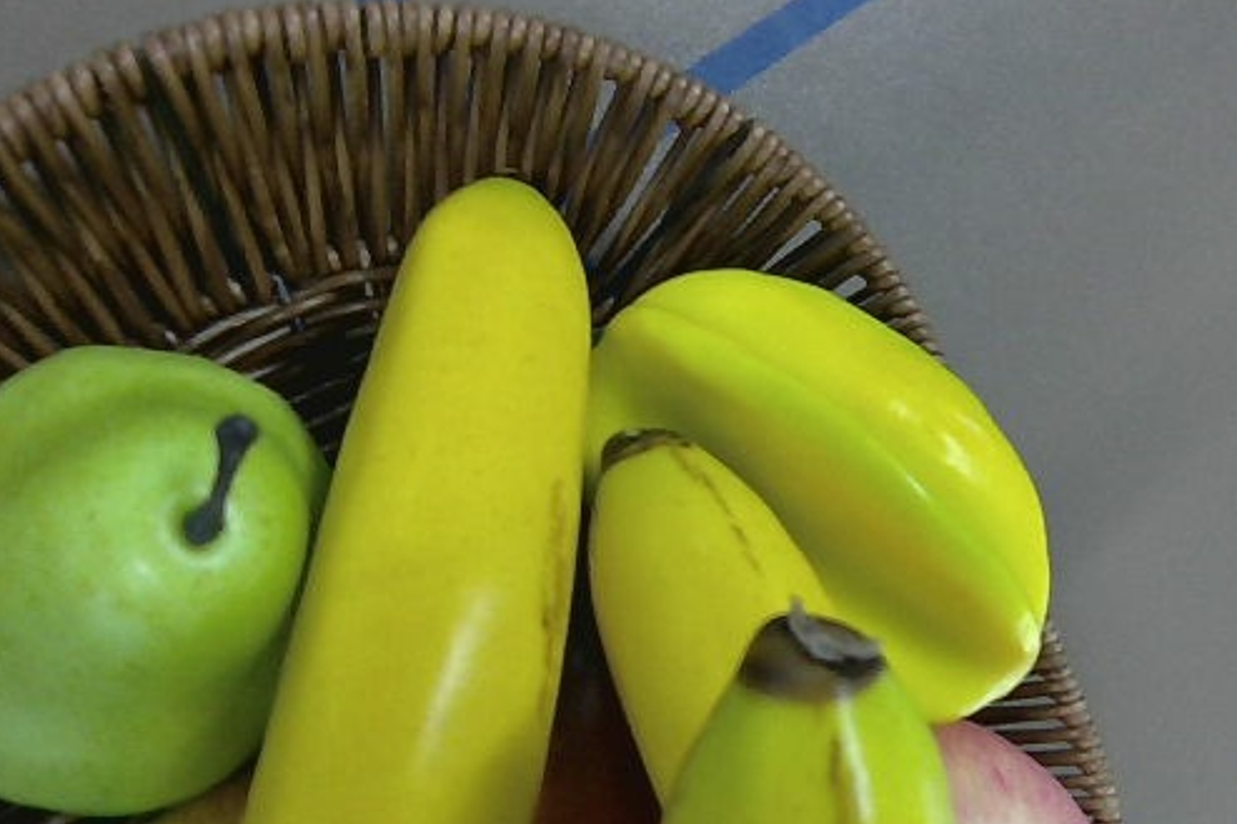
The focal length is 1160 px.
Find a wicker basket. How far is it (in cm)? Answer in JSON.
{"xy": [214, 189], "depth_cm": 21.0}
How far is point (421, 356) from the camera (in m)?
0.178
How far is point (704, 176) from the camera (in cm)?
23.8
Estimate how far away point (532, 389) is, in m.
0.180
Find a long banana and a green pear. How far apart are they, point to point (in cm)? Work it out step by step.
Long banana: pixel (401, 757), depth ≈ 15.0 cm
Green pear: pixel (113, 519), depth ≈ 15.5 cm
Difference in the image plane ≈ 5.1 cm
Depth difference = 15.5 - 15.0 = 0.5 cm
Total distance = √(difference in the image plane² + depth difference²) = √(5.1² + 0.5²) = 5.1 cm
